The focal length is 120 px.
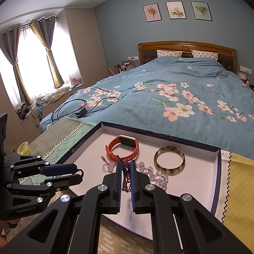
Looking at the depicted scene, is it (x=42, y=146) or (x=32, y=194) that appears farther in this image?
(x=42, y=146)

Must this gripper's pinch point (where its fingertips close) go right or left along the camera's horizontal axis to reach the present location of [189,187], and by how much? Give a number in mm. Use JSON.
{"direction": "right", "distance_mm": 108}

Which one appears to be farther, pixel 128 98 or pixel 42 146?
pixel 128 98

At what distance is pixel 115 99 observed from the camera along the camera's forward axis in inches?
32.01

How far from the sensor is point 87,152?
0.907ft

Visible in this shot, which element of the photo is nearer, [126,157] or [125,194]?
[125,194]

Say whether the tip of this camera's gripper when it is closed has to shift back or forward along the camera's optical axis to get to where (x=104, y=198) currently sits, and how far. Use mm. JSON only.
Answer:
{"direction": "back", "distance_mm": 57}

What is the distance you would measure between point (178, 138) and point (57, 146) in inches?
13.05

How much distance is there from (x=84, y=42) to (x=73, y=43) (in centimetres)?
27.6

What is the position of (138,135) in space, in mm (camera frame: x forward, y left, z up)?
(275, -27, -20)

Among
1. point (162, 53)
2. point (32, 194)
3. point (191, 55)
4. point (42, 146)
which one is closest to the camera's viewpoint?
point (32, 194)

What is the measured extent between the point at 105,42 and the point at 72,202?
3.073 meters

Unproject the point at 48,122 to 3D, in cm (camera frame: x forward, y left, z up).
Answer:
(81.0, 62.5, 4.2)

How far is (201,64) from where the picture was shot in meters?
1.247

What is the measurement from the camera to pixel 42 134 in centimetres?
39.7

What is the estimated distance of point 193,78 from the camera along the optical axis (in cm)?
89.8

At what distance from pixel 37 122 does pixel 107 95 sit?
5.107ft

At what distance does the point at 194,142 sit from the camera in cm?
20.6

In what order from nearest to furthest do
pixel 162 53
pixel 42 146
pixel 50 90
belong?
1. pixel 42 146
2. pixel 162 53
3. pixel 50 90

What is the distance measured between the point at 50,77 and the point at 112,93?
1964 millimetres

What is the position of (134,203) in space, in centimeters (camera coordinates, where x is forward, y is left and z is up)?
(6.5, -0.5, -4.9)

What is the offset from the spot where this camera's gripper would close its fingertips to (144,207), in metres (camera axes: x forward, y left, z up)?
(-0.064, -0.013, -0.005)

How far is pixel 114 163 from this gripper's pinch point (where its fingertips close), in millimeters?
110

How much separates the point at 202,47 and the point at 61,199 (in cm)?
220.9

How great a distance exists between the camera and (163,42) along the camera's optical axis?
5.447 feet

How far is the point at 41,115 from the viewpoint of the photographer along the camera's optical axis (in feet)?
5.503

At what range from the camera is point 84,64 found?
7.120ft
